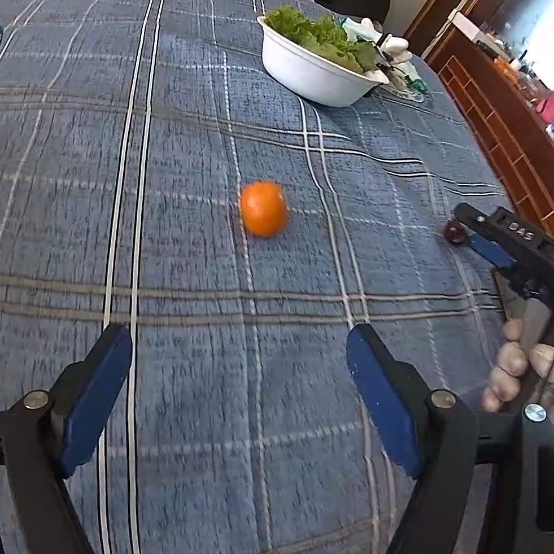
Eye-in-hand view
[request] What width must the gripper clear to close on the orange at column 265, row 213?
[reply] About 3.0 centimetres across.
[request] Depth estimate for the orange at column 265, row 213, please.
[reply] 21.7 centimetres from the camera.
